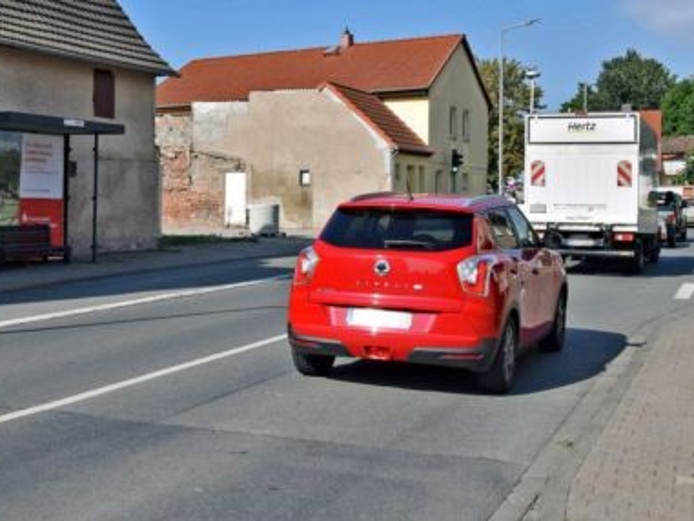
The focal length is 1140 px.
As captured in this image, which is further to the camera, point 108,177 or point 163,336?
point 108,177

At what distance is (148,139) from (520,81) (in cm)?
5321

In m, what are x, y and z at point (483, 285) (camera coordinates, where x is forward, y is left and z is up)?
(9.30, -1.08, -0.19)

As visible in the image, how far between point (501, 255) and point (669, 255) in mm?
22164

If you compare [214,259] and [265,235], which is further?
[265,235]

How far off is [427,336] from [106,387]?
2.66m

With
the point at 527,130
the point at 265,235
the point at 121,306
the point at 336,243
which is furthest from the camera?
the point at 265,235

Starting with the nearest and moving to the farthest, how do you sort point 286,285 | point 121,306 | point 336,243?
point 336,243 < point 121,306 < point 286,285

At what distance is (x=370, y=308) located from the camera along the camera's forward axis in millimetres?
9415

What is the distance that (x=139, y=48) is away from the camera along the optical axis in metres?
26.9

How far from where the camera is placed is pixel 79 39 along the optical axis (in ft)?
80.8

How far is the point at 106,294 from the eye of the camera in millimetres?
17260

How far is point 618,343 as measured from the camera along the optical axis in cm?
1317

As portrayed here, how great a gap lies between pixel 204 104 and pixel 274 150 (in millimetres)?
4094

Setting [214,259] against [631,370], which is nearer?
[631,370]

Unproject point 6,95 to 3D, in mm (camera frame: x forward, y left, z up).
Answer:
(22274, 6846, 3306)

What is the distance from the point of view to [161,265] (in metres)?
23.0

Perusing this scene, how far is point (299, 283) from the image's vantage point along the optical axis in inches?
384

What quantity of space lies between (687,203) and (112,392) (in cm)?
4747

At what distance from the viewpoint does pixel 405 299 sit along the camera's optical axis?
366 inches

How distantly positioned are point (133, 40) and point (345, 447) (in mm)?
21149

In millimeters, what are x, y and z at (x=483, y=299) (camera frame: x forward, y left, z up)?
(9266, -1076, -303)

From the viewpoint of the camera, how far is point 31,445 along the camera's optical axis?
23.8 feet
